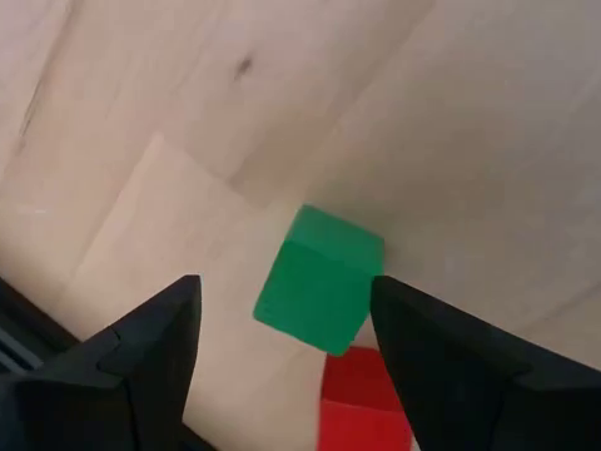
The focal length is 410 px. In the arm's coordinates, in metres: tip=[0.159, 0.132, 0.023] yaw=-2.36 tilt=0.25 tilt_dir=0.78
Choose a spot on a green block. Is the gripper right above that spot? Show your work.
Green block: at (312, 305)
Spot straight below the gripper: (287, 292)
Offset right in the image ≈ 0.007 m
Offset up in the image ≈ -0.003 m
Image right, in the arm's axes = (cos(yaw), sin(yaw)) = (cos(-2.36), sin(-2.36)) = (-0.710, -0.704)
Image up, in the arm's axes = (-sin(yaw), cos(yaw)) = (0.704, -0.710)
Move = offset right * image right + offset up * image up = 0.007 * (-0.710, -0.704) + (-0.003) * (0.704, -0.710) = (-0.007, -0.003) m
New position = tip + move = (0.159, 0.132) + (-0.007, -0.003) = (0.152, 0.129) m
Distance to move = sqrt((-0.007)^2 + (-0.003)^2) = 0.008 m
Lined up (within 0.02 m)? 0.008 < 0.02, so yes
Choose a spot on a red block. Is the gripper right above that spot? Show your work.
Red block: at (362, 415)
Spot straight below the gripper: (287, 292)
Offset right in the image ≈ 0.023 m
Offset up in the image ≈ -0.037 m
Image right, in the arm's axes = (cos(yaw), sin(yaw)) = (cos(-2.36), sin(-2.36)) = (-0.710, -0.704)
Image up, in the arm's axes = (-sin(yaw), cos(yaw)) = (0.704, -0.710)
Move = offset right * image right + offset up * image up = 0.023 * (-0.710, -0.704) + (-0.037) * (0.704, -0.710) = (-0.042, 0.010) m
New position = tip + move = (0.159, 0.132) + (-0.042, 0.010) = (0.117, 0.142) m
Distance to move = sqrt((-0.042)^2 + 0.010^2) = 0.043 m
Lined up (within 0.02 m)? 0.043 >= 0.02, so no
